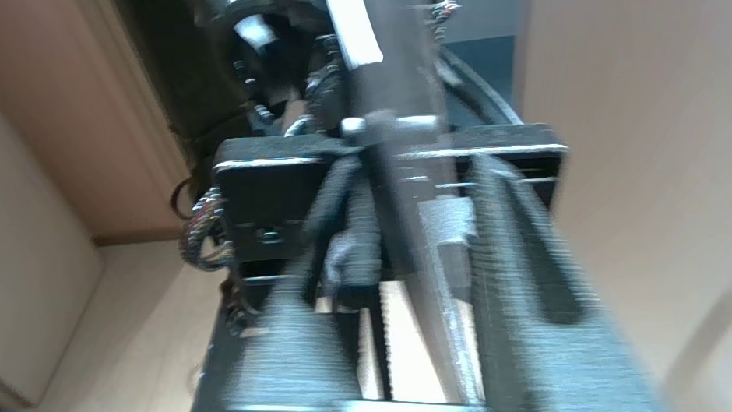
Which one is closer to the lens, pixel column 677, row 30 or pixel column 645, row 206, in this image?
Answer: Pixel column 677, row 30.
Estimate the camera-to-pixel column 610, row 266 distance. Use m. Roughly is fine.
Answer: 0.78 meters.
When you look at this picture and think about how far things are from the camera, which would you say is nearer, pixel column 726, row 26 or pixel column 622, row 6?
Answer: Pixel column 726, row 26.
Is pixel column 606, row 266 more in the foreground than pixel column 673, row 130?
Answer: No.
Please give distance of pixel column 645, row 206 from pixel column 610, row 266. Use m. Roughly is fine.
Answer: 0.18 meters.
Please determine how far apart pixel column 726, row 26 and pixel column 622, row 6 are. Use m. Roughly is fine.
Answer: 0.19 meters.
